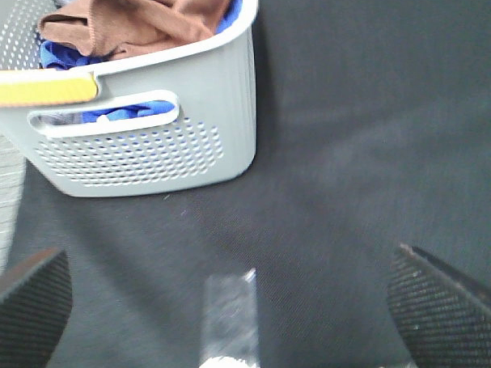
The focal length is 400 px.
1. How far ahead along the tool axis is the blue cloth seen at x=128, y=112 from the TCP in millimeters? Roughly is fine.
307
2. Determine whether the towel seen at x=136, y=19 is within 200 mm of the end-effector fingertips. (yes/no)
No.
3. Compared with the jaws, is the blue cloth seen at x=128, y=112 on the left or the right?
left
